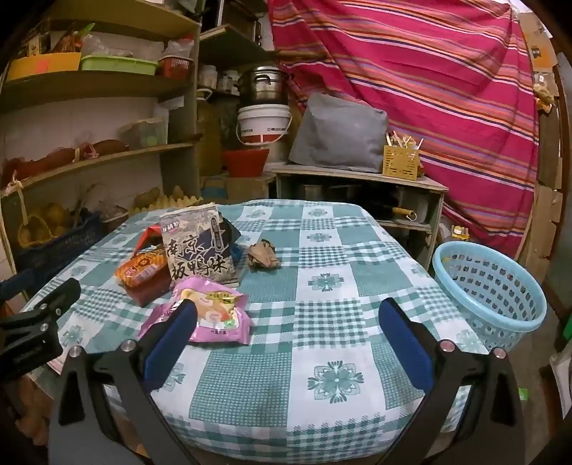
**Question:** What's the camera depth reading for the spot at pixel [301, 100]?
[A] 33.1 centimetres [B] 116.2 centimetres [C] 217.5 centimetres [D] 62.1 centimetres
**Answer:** [B]

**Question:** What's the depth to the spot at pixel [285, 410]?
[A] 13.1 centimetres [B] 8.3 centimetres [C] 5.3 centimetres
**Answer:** [A]

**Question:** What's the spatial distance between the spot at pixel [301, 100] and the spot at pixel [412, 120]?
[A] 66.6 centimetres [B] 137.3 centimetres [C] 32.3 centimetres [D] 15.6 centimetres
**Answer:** [A]

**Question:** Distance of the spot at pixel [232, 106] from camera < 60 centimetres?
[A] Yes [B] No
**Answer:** [B]

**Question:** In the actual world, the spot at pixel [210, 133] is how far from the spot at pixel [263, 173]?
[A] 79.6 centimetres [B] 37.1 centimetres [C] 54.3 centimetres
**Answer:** [B]

